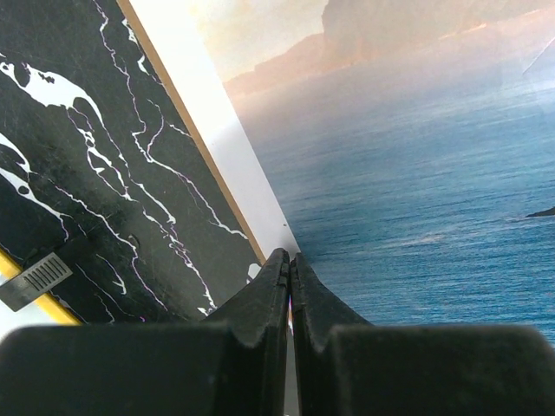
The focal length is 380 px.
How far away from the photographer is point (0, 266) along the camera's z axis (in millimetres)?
166

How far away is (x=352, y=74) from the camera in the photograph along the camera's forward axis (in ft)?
0.346

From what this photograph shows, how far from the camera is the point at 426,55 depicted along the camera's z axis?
0.097 metres

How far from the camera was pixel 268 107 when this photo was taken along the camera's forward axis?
0.120m

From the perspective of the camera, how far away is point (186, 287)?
185mm

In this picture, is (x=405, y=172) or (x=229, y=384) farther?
(x=405, y=172)

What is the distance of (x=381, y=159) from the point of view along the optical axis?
4.59 inches

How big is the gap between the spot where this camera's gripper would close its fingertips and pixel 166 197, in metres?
0.057

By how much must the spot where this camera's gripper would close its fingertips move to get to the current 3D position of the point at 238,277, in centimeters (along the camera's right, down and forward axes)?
(-2.2, 1.2, 2.1)

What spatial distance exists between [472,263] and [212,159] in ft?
0.325

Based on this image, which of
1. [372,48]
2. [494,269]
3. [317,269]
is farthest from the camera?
[317,269]

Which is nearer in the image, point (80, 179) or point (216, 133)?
point (216, 133)

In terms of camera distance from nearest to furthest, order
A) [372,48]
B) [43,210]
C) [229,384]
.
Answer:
1. [229,384]
2. [372,48]
3. [43,210]

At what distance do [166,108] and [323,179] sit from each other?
61 millimetres

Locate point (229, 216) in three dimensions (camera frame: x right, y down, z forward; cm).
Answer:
(-1.9, 0.3, 15.2)

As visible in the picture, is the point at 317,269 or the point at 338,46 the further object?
the point at 317,269

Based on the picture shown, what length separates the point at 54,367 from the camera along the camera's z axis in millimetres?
31

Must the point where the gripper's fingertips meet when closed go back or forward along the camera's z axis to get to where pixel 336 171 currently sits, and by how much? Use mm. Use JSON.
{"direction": "back", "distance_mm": 25}

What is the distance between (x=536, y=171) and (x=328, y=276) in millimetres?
81

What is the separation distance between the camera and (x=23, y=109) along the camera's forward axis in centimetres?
15.6

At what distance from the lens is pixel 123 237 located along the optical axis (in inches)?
7.09

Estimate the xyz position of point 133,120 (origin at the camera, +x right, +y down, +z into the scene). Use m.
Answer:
(-0.053, -0.032, 0.141)

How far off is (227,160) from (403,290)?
0.083 metres

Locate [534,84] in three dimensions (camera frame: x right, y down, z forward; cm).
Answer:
(6.6, -3.2, 9.2)

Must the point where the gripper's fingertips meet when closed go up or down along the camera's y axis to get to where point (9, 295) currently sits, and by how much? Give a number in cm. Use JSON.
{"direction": "down", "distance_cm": 1.8}

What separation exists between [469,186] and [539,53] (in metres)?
0.040

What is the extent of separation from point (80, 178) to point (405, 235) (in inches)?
5.43
